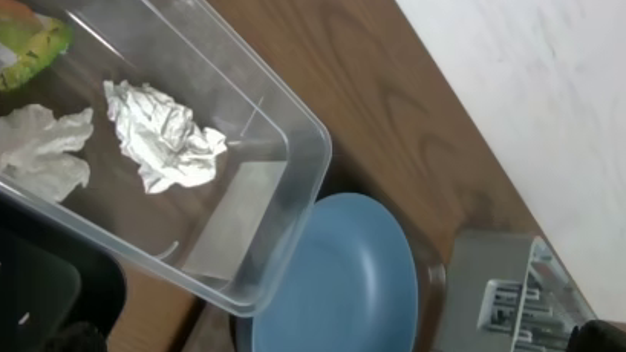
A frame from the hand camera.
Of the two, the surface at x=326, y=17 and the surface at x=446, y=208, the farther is the surface at x=446, y=208.
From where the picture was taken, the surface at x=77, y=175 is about 291 mm away.
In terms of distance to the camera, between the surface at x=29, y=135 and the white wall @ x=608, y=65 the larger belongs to the white wall @ x=608, y=65.
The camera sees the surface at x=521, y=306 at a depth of 542 mm.
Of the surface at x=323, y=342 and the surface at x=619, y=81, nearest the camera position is the surface at x=323, y=342.
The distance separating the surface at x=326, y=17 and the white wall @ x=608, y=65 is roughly 315 mm.
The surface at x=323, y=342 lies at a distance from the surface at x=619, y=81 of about 431 mm.
